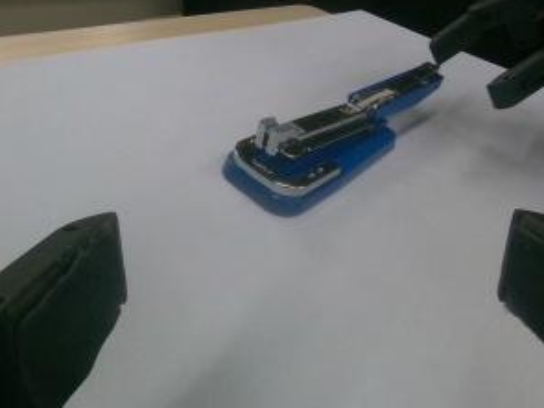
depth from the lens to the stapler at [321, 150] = 9.5 inches
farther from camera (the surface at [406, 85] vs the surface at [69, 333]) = the surface at [406, 85]
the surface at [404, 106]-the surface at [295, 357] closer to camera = the surface at [295, 357]
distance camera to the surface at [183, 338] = 6.2 inches
